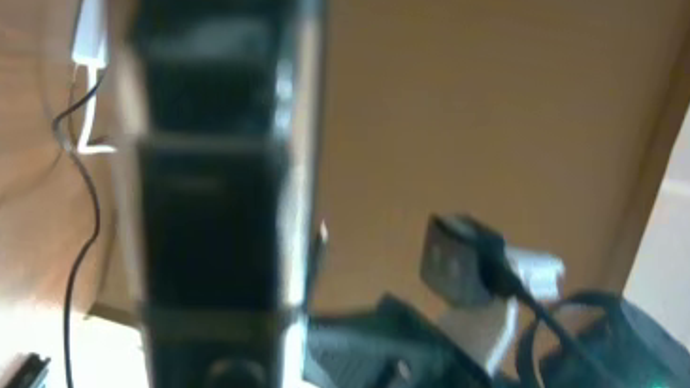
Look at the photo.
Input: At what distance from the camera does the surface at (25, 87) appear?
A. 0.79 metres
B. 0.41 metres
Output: B
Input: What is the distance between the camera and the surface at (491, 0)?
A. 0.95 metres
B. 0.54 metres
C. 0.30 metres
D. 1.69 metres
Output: A
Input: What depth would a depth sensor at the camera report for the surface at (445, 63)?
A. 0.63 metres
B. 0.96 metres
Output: B
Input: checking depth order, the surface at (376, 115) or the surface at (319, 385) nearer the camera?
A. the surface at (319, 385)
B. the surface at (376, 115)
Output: A
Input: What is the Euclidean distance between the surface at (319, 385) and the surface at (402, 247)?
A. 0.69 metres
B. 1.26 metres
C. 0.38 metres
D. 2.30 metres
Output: A
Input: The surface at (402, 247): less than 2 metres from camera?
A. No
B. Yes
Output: B
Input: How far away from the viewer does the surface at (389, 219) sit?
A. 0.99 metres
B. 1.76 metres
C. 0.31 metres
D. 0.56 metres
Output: A
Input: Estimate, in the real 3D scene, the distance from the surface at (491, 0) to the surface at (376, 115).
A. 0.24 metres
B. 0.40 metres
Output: A
